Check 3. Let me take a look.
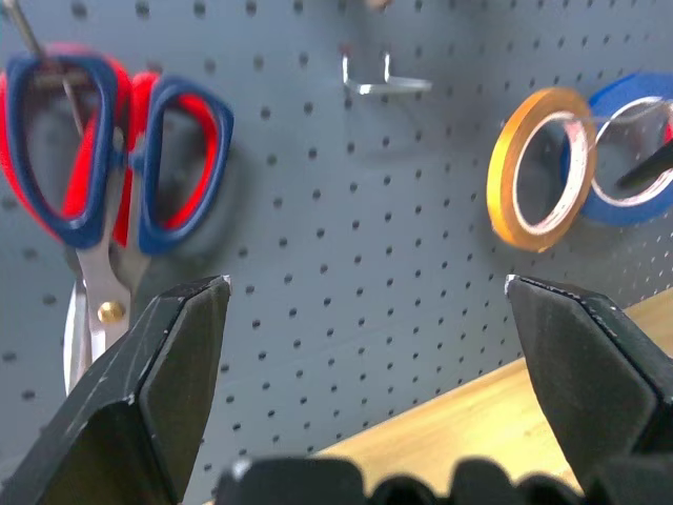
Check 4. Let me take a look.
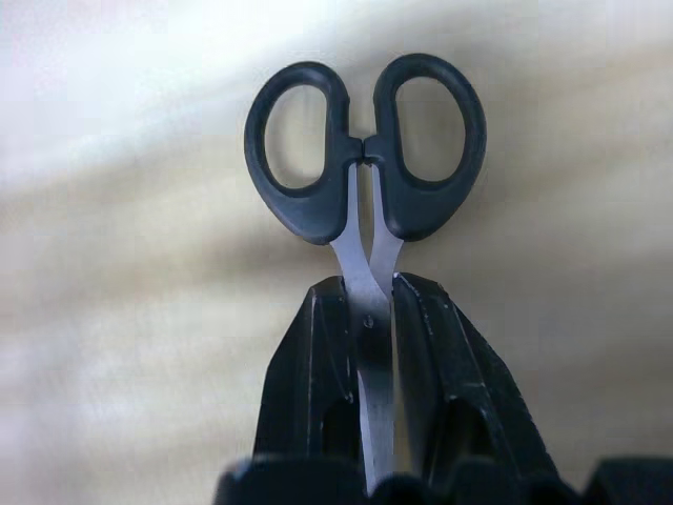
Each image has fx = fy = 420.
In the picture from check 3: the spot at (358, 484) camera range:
0.049 metres
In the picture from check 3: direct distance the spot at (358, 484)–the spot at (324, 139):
0.233 metres
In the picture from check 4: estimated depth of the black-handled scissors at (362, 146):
0.103 metres
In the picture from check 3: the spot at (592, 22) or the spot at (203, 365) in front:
the spot at (203, 365)
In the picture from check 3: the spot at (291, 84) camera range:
0.240 metres
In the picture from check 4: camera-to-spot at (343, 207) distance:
0.099 metres
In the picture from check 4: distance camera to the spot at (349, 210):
0.100 metres
